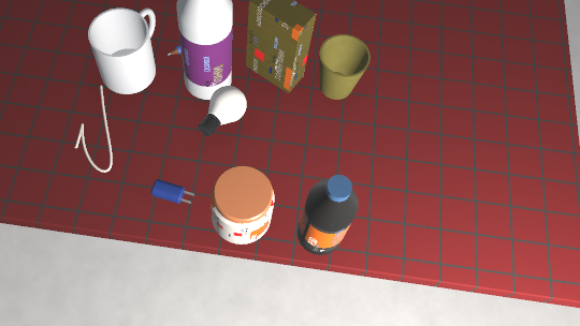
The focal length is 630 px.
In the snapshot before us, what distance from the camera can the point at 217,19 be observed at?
817 mm

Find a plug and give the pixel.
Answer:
(169,191)

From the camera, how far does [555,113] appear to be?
1037 millimetres

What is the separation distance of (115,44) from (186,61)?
155 mm

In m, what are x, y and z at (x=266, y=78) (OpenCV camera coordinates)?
(-0.038, -0.137, 1.011)

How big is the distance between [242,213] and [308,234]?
98 mm

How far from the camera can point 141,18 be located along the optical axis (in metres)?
0.917

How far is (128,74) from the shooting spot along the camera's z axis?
92.9 centimetres

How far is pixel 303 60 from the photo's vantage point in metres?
0.963

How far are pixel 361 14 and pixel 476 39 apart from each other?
0.658ft

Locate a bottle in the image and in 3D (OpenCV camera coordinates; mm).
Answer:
(327,215), at (45, 64, 777)

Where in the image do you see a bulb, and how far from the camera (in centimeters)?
(223, 108), 92.9 centimeters

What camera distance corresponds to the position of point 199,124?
92.7 centimetres

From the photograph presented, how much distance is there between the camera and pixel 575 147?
1.013 meters

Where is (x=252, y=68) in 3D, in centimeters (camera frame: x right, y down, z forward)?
(-6.1, -15.5, 101.1)

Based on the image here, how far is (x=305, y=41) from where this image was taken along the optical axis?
909 mm

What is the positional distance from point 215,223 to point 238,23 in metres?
0.373
